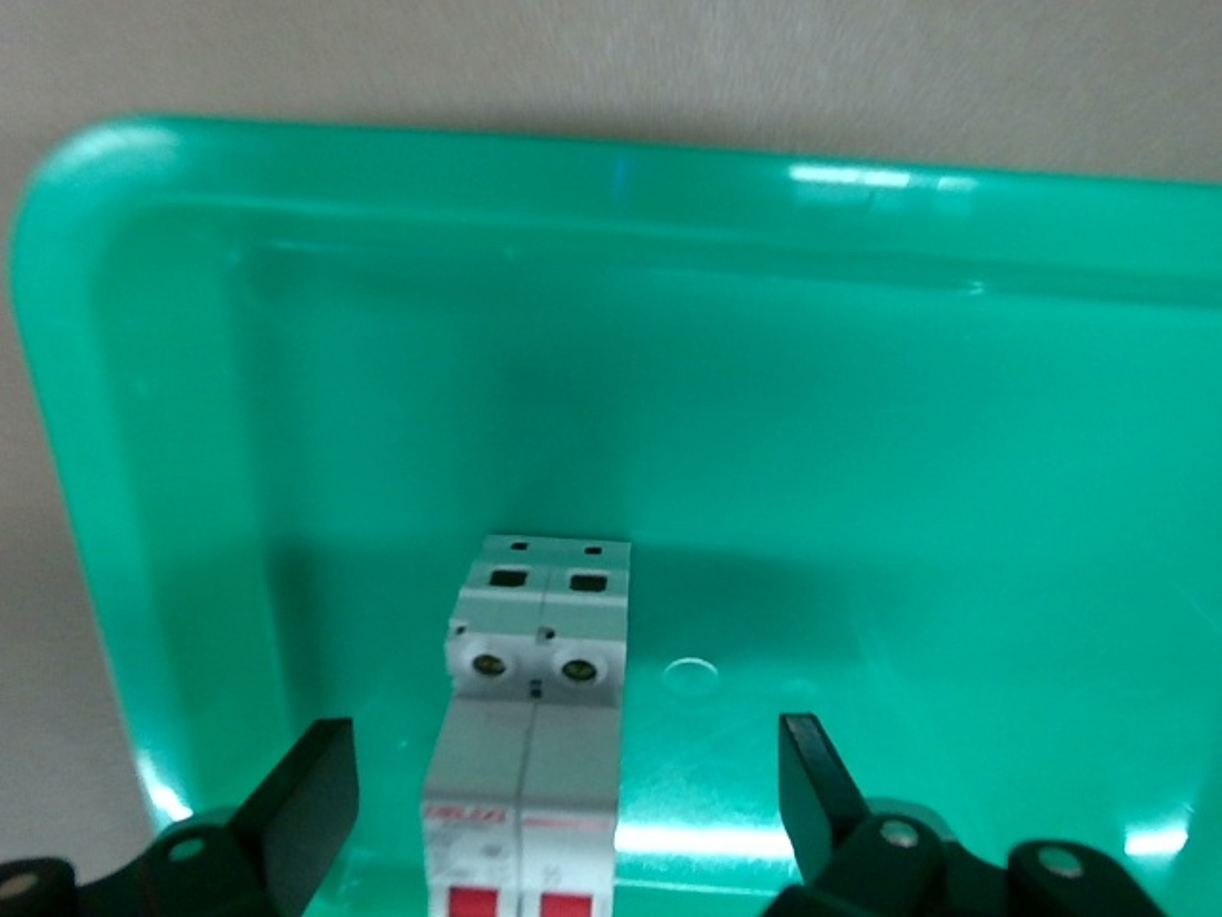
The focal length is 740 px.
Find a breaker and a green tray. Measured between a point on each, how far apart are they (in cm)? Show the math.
Breaker: pixel (535, 660), depth ≈ 14.5 cm
Green tray: pixel (858, 383), depth ≈ 16.0 cm
Offset across the image ≈ 8.9 cm
Depth offset = 16.0 - 14.5 = 1.5 cm
Distance = √(offset across the image² + depth offset²) = √(8.9² + 1.5²) = 9.0 cm
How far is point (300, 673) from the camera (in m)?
0.200
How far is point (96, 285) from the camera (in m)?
0.134
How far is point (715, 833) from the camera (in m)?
0.219
